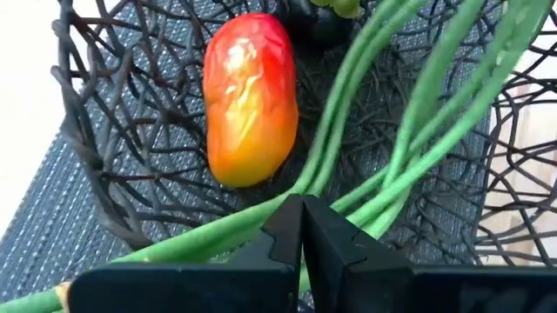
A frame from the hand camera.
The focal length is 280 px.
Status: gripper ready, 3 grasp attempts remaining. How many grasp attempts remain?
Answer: 3 attempts
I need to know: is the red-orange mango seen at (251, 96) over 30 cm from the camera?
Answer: no
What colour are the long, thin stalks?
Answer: Green
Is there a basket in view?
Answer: Yes, a dark woven one.
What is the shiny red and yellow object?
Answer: A toy mango
